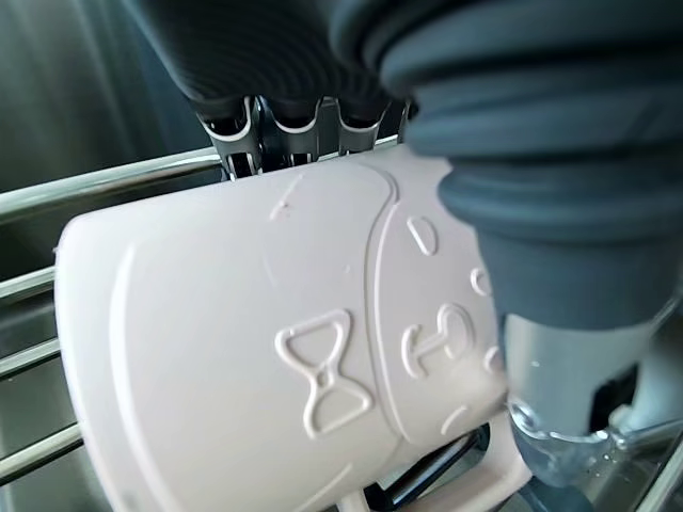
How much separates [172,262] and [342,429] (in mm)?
49

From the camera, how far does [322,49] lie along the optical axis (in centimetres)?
6.0

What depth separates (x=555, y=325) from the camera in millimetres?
63

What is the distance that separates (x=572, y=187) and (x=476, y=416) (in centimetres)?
6.0

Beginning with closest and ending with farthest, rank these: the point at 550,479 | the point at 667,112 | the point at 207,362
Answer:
1. the point at 667,112
2. the point at 207,362
3. the point at 550,479

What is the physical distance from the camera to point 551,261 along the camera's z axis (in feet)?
0.184

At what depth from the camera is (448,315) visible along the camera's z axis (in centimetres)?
7.9

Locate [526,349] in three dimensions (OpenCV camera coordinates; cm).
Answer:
(3.7, 1.5, 6.9)

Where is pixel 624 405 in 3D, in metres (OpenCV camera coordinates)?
(0.061, 0.029, 0.074)

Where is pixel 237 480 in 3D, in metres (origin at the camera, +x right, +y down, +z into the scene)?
(-0.021, 0.039, 0.063)

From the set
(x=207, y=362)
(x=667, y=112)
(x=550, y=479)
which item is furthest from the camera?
(x=550, y=479)

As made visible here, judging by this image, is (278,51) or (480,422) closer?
(278,51)

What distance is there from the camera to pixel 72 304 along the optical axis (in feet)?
0.206

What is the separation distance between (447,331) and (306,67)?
0.207 ft

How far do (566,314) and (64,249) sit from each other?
0.099 m

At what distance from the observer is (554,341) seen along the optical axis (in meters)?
0.065

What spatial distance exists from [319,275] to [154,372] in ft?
0.118

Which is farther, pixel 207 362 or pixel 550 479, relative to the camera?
pixel 550 479

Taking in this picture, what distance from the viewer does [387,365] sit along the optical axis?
0.241 feet

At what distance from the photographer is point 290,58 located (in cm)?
6.2

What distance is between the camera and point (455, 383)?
0.261 ft

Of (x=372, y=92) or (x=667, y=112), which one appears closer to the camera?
(x=667, y=112)
